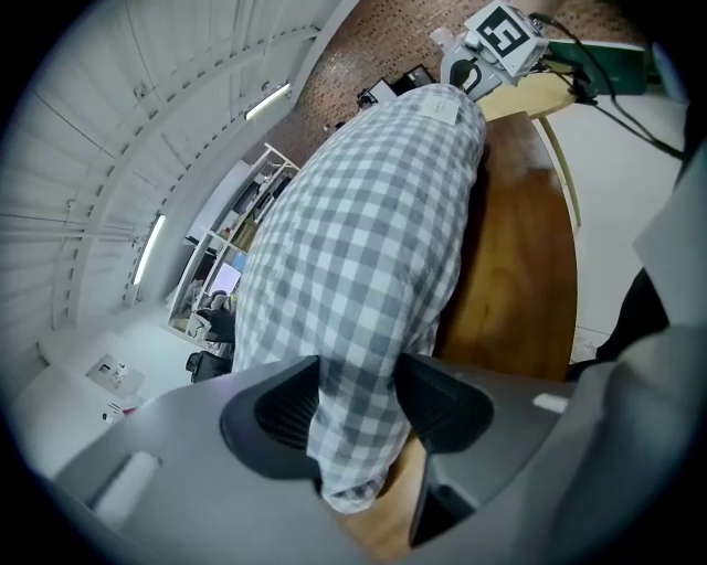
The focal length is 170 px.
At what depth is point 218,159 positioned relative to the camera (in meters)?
2.27

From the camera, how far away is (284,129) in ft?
11.69

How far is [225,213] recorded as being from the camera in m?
2.34
